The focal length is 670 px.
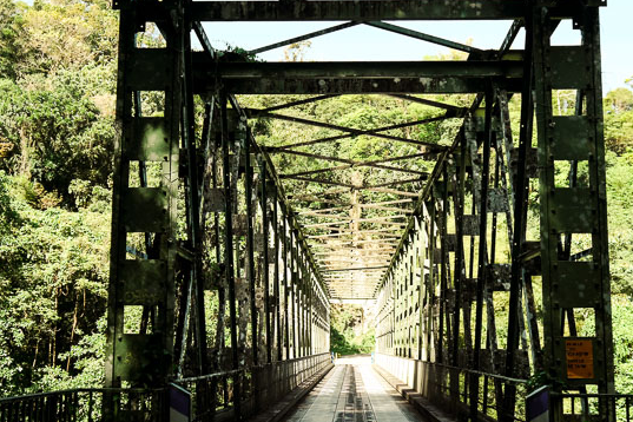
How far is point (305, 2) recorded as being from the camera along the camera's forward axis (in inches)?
299

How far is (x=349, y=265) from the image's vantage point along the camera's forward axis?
3986 cm

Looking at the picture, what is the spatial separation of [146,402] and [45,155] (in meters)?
33.2

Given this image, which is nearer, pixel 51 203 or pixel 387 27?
pixel 387 27

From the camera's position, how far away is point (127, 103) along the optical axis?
21.7 ft

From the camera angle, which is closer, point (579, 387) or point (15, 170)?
point (579, 387)

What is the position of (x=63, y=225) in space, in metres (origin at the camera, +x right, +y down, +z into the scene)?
(-9.39, 0.56, 24.82)

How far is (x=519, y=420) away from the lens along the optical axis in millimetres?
7111

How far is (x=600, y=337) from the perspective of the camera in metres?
6.10

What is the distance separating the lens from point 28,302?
23.1m

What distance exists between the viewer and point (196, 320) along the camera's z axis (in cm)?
789

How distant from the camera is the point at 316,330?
42.7 meters

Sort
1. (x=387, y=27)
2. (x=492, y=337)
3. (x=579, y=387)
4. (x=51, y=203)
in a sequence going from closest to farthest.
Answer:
(x=579, y=387)
(x=387, y=27)
(x=492, y=337)
(x=51, y=203)

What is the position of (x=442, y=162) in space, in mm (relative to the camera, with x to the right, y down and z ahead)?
(2721, -1048, 14408)

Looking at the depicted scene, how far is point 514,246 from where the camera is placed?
7.50 metres

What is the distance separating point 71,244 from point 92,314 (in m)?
3.53

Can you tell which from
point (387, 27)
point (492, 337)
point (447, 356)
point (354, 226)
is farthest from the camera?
point (354, 226)

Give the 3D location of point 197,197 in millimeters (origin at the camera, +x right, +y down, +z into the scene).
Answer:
(-1351, -150, 7600)

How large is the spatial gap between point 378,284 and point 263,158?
3496 centimetres

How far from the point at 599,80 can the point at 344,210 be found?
17.1 meters

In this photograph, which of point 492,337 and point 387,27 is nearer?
point 387,27

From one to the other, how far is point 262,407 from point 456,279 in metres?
4.32

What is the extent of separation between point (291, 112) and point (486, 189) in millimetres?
38379
